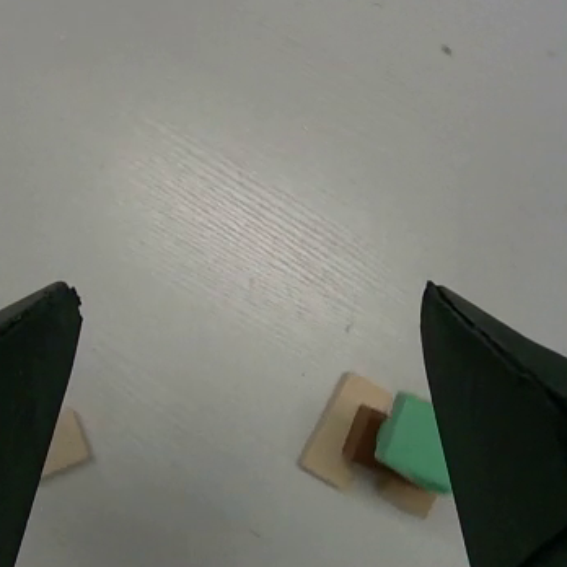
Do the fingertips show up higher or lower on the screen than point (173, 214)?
lower
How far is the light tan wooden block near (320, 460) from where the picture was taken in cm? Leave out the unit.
35.9
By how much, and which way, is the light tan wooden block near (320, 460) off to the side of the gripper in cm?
right by 3.1
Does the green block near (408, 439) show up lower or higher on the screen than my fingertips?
lower
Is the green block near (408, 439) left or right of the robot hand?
right
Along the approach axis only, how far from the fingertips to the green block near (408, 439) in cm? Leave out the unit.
1.7
